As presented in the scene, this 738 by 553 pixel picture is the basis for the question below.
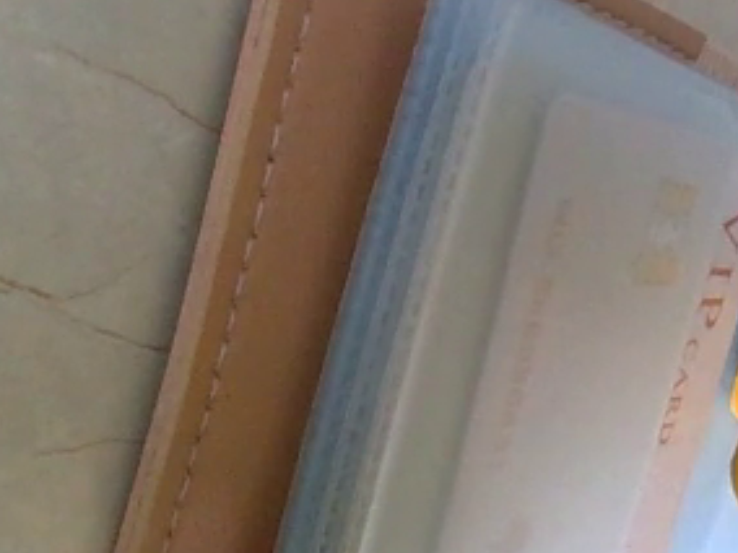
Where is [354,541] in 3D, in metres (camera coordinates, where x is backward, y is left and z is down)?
(-0.086, 0.001, 0.023)

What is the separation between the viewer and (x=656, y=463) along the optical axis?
0.124m

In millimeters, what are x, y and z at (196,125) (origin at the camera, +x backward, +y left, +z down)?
(-80, 13, -12)

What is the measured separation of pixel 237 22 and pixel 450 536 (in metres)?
0.049

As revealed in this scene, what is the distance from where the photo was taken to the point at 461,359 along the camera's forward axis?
8.8cm

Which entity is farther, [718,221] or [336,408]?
[718,221]

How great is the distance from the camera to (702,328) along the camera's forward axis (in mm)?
123

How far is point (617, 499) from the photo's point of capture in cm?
11.9

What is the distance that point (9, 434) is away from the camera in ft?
0.250

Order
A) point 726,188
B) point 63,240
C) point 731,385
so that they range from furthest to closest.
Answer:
1. point 731,385
2. point 726,188
3. point 63,240

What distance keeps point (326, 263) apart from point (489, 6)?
2.5 cm

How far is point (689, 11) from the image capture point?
0.401 feet

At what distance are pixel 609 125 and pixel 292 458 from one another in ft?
0.138

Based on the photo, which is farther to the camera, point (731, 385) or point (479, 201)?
point (731, 385)

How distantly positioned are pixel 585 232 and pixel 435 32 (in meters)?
0.025

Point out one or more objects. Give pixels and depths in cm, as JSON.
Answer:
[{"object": "credit card", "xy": [572, 494], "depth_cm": 11.0}, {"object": "card holder", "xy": [253, 388], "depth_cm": 8.7}]

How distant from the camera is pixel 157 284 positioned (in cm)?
8.2

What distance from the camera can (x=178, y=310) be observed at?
0.084 metres
